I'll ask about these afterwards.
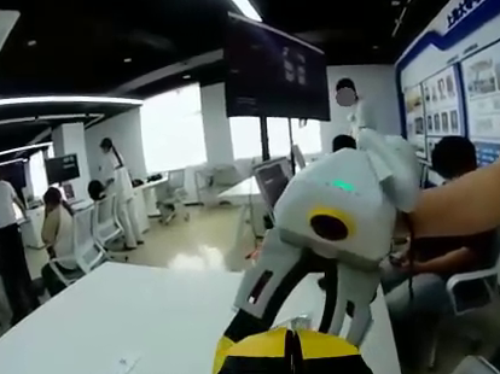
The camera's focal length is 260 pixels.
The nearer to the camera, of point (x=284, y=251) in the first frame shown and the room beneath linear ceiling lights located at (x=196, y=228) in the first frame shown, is point (x=284, y=251) in the first frame shown.
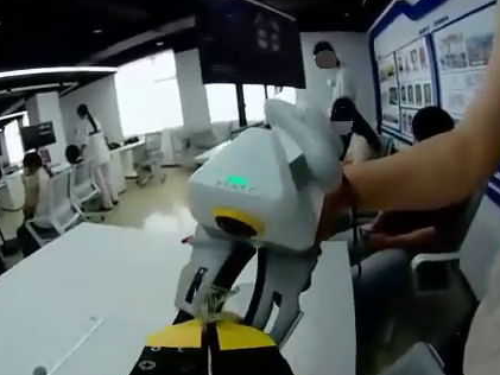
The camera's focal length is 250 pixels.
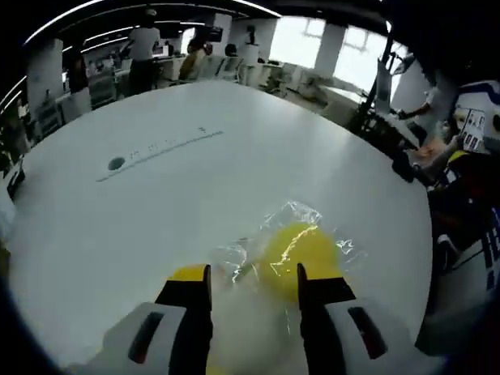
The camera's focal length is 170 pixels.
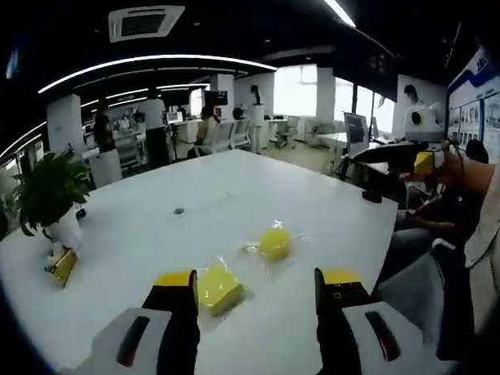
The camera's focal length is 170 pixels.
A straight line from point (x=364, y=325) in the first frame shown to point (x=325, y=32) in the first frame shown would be 159.2 inches long.
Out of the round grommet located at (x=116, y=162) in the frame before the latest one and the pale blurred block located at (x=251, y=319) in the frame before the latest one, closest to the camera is the pale blurred block.
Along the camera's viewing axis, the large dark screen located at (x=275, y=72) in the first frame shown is 33.1 inches out.
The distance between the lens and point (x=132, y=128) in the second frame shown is 202.4 inches.
